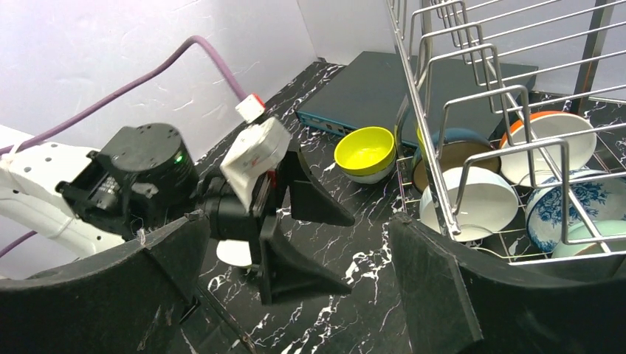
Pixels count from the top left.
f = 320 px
the white bowl at [472, 210] further than 8 inches from cam
Answer yes or no. Answer: Yes.
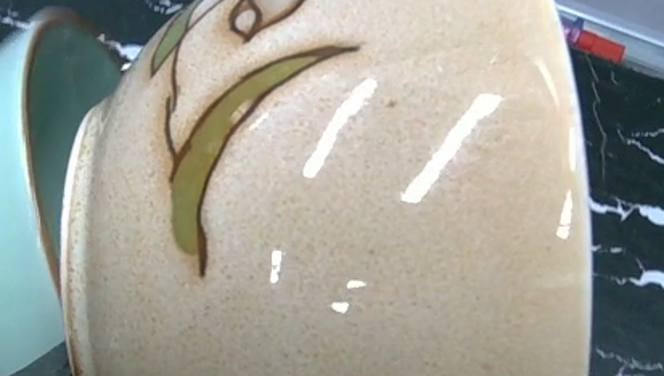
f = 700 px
the tan-brown bowl at [349, 230] further than 1 inch from cam
Answer yes or no. Answer: Yes.
